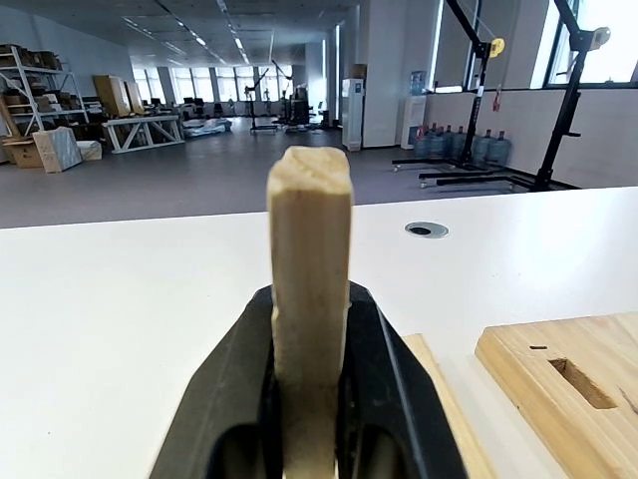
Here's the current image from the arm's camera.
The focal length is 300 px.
Between the point at (133, 413) and the crossbar at (310, 221), the one closer to the camera is the crossbar at (310, 221).
Relative to the camera, the point at (46, 420) sits at a depth of 18.3 centimetres.
Seen from the camera, of the point at (287, 371) and the point at (132, 270) the further one is the point at (132, 270).
The point at (46, 420) lies at a distance from the crossbar at (310, 221) of about 23.4 centimetres.
From the viewpoint of this photo, the point at (520, 278) is 31.2 centimetres away.
Between the point at (460, 227) and the point at (132, 270), the distance is 42.2 centimetres.
As the crow flies, the point at (133, 413) to the point at (287, 371) is 18.0 centimetres.
From the camera's viewpoint, the farther of the point at (449, 286) and the point at (460, 227) is the point at (460, 227).
